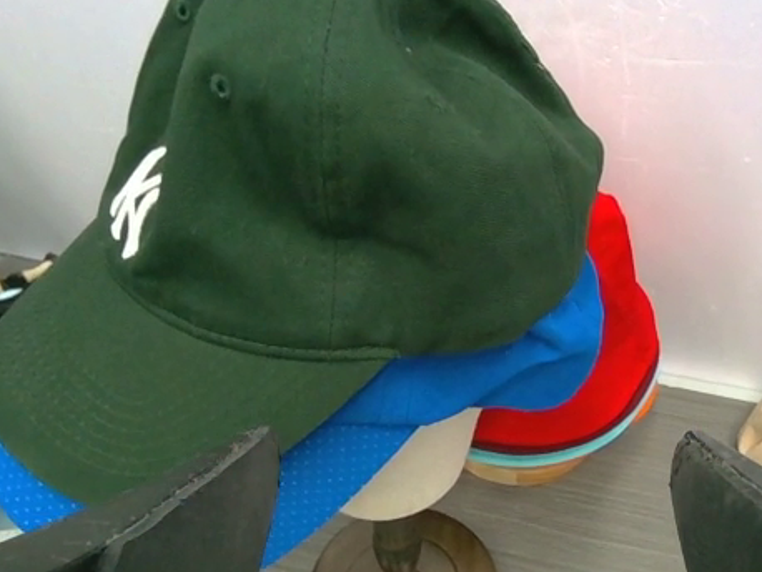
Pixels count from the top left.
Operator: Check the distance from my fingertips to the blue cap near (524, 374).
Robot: That's about 13.5cm.
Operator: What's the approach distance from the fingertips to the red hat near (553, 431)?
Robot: Around 22.8cm forward.
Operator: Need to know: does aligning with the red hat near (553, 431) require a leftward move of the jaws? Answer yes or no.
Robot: no
